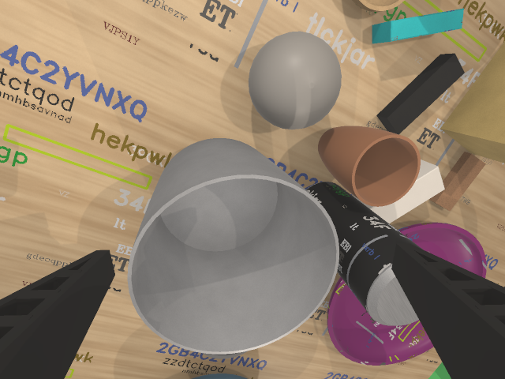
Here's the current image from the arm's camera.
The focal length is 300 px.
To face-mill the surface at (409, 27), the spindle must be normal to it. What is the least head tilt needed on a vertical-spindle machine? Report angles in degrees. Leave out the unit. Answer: 0
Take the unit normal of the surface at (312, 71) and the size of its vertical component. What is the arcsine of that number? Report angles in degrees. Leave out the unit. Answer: 77
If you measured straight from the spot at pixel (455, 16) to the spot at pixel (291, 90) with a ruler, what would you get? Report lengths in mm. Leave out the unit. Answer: 157
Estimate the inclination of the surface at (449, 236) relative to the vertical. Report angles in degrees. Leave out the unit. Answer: 59
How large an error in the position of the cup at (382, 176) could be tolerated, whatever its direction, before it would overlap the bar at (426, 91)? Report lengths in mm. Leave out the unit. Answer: 25
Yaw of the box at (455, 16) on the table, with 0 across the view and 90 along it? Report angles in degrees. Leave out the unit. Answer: 9
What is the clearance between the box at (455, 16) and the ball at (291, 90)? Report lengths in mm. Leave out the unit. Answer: 51
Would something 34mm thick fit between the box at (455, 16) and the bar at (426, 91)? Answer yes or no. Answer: no
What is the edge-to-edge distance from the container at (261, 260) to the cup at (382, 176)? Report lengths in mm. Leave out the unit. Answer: 32
